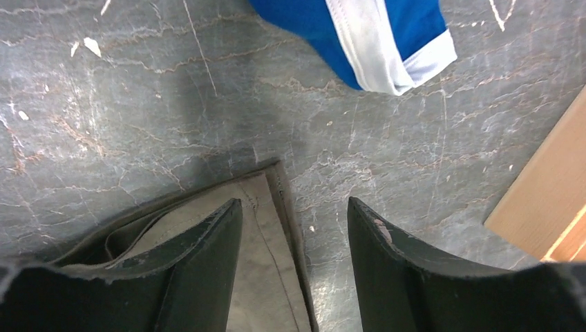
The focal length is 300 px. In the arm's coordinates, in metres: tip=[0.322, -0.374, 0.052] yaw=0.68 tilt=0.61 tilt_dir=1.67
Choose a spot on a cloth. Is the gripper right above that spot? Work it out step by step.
Cloth: at (381, 39)
Where the gripper would land: (272, 176)
Offset right in the picture: about 0.043 m
Offset up in the picture: about 0.075 m
Picture right, in the arm's axes = (cos(yaw), sin(yaw)) = (cos(0.68), sin(0.68)) = (0.778, 0.629)
Picture up, in the arm's axes = (-sin(yaw), cos(yaw)) = (-0.629, 0.778)
Move = offset right * picture right + offset up * picture up = 0.043 * (0.778, 0.629) + 0.075 * (-0.629, 0.778) = (-0.014, 0.085) m
New position = tip + move = (0.322, -0.374) + (-0.014, 0.085) = (0.308, -0.289) m
Length of the move = sqrt((-0.014)^2 + 0.085^2) = 0.086 m
Lined up (within 0.02 m)? 0.086 >= 0.02, so no
